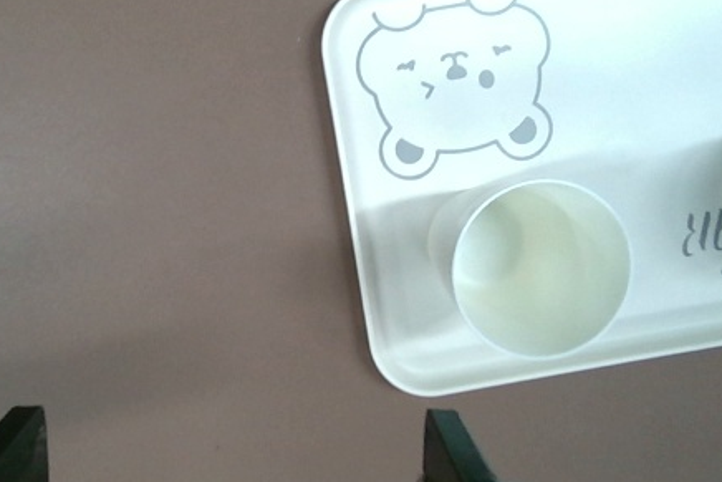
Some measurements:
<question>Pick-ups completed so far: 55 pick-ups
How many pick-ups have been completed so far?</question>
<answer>55 pick-ups have been completed so far.</answer>
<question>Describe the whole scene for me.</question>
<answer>A white tray with a cartoon bear face and some dark lettering lies on a plain brown surface. A white cup stands on the tray, seen from above. Dark gripper tips show at the bottom edge of the photo.</answer>
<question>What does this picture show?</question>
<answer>It shows a white cup on a white tray with a bear drawing, resting on a brown surface.</answer>
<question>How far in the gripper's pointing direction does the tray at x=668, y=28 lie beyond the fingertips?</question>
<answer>18.7 cm in the pointing direction.</answer>
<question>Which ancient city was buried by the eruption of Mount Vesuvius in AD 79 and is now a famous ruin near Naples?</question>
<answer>Pompeii</answer>
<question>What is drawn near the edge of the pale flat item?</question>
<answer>It has a grey outline drawing of a winking bear face.</answer>
